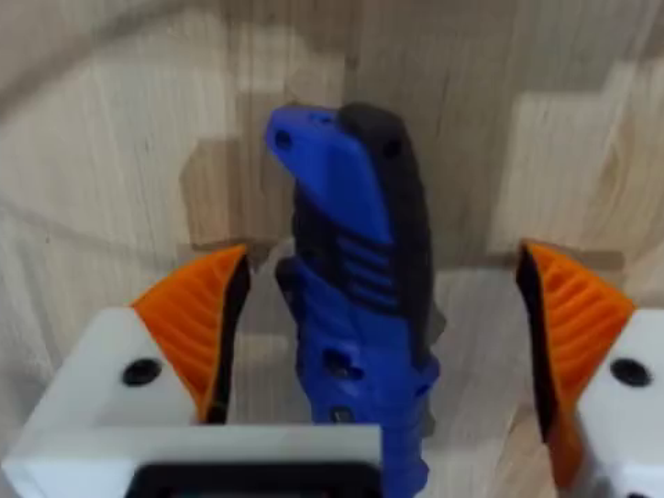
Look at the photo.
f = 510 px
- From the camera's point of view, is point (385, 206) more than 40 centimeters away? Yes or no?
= no
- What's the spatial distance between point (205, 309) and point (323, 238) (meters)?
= 0.05
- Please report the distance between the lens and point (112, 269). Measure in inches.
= 9
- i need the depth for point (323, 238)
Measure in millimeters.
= 182
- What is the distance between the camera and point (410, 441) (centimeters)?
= 20
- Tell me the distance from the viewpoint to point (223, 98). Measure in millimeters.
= 181
